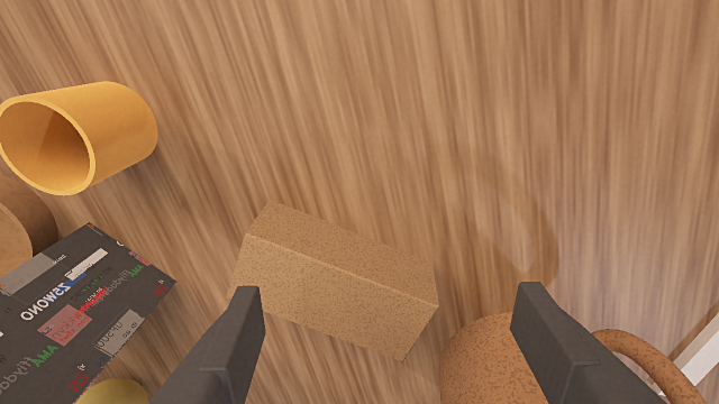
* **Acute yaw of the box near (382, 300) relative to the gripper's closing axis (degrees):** 22 deg
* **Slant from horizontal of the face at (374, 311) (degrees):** 0 deg
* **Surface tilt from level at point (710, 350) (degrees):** 0 deg
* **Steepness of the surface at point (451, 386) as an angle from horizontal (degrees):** 87 deg
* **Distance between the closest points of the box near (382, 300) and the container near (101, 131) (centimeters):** 6.0 cm
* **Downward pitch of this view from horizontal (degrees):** 65 deg
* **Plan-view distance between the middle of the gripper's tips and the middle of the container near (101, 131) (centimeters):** 13.9 cm
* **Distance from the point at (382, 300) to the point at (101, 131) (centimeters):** 13.2 cm
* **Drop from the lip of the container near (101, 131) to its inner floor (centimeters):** 3.5 cm
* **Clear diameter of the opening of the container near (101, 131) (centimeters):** 3.5 cm
